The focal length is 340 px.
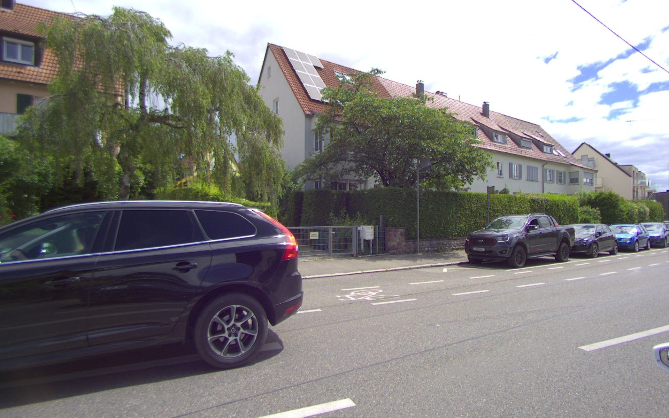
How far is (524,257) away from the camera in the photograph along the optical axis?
45.5ft

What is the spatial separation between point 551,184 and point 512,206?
26.2m

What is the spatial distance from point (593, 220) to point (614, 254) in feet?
43.6

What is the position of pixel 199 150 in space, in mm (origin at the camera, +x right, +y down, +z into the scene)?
(-3270, -1397, 8146)

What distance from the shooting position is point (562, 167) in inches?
1637

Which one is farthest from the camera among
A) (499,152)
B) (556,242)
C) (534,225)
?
(499,152)

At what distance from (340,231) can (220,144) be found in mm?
6114

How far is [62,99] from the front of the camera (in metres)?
8.41

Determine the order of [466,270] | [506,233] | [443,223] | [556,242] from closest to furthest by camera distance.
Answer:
[466,270] → [506,233] → [556,242] → [443,223]

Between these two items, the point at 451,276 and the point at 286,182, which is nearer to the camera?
the point at 451,276

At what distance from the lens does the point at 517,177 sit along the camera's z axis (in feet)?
116

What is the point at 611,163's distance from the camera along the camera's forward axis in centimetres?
5078

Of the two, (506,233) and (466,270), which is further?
(506,233)

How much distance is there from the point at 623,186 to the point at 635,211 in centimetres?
2521

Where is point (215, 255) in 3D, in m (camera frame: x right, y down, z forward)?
(-1.22, 0.42, 3.46)

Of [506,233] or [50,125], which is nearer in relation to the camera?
[50,125]

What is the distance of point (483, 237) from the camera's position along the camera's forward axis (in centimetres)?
1190

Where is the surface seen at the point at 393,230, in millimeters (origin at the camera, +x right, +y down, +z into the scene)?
(2233, 725, 13636)

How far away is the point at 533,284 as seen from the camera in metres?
7.89

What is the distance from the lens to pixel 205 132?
8.82 m

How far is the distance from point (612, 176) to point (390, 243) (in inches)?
2123

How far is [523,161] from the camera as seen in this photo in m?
36.2

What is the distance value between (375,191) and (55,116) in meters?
10.5
